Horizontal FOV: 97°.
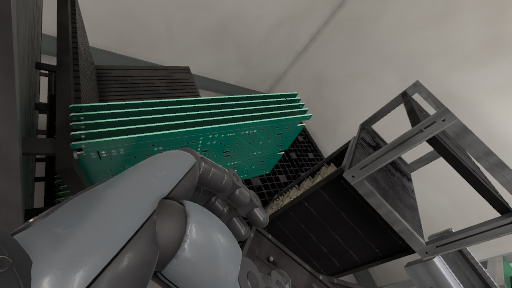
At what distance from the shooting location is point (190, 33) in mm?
1414

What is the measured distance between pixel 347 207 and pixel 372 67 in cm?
116.5

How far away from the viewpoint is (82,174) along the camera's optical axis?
0.713 feet

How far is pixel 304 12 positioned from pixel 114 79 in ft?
5.098

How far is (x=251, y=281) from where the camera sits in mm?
99

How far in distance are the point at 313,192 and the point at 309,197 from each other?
2.6 centimetres

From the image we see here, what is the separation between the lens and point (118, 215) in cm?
6.4

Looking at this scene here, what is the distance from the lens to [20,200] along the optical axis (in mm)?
177

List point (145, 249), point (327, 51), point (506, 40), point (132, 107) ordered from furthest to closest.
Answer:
1. point (327, 51)
2. point (506, 40)
3. point (132, 107)
4. point (145, 249)

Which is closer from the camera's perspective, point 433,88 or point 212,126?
point 212,126

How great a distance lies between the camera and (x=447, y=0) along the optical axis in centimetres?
122.8

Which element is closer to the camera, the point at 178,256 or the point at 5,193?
the point at 178,256

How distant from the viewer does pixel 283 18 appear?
62.65 inches

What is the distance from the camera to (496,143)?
1079mm

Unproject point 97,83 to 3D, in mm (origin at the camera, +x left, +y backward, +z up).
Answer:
(304, -435, 116)

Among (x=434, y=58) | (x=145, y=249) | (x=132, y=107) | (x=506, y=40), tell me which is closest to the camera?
(x=145, y=249)

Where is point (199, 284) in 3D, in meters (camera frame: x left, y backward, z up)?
(0.020, -0.080, -0.050)

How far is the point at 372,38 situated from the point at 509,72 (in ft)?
2.326

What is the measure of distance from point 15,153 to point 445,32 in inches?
67.62

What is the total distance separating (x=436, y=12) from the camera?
126.1 centimetres

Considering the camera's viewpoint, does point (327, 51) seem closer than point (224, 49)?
No

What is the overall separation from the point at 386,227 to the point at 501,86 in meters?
1.019

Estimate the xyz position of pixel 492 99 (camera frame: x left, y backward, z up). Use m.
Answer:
(-1.142, -1.093, 0.215)
